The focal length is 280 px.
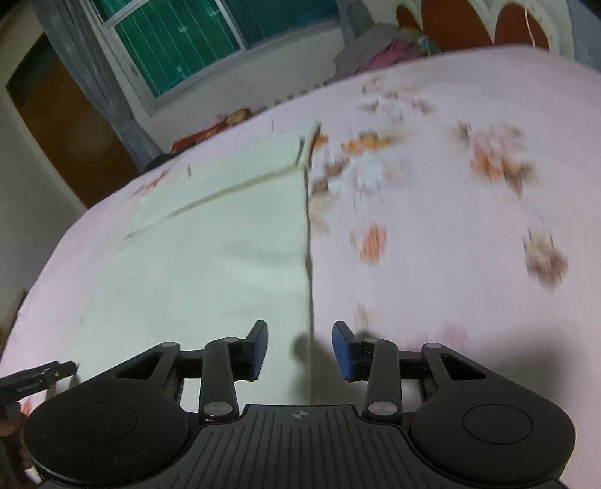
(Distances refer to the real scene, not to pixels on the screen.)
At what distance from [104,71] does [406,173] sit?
234.6 cm

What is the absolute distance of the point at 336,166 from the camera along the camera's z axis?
0.339 meters

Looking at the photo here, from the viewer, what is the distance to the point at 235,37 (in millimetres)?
1508

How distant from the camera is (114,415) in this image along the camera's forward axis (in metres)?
0.046

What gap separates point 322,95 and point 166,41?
6.050 ft

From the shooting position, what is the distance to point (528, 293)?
0.142 metres

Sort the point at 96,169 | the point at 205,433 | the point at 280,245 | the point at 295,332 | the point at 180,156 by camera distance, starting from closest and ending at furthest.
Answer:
the point at 205,433 < the point at 295,332 < the point at 280,245 < the point at 180,156 < the point at 96,169

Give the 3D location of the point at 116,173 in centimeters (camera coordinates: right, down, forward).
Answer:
(-160.4, -79.4, 202.0)

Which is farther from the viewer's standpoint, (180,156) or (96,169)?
(96,169)

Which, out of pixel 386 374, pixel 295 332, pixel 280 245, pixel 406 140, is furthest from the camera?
pixel 406 140

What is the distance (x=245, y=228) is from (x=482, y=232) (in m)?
0.250

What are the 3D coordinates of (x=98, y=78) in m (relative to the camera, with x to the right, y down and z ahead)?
(-1.490, -1.396, 1.356)

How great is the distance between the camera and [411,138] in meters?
0.319

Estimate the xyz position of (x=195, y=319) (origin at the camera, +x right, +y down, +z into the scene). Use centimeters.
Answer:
(-9.8, 5.5, 25.6)

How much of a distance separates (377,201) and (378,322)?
0.436 feet

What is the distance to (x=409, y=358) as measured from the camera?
0.271ft

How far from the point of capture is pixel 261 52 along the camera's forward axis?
62.73 inches

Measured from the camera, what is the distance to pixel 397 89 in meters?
0.468

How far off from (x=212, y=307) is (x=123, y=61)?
2384 mm

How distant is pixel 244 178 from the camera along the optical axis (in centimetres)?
41.7

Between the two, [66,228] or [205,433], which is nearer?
[205,433]

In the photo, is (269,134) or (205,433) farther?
(269,134)

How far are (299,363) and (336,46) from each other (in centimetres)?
215.9
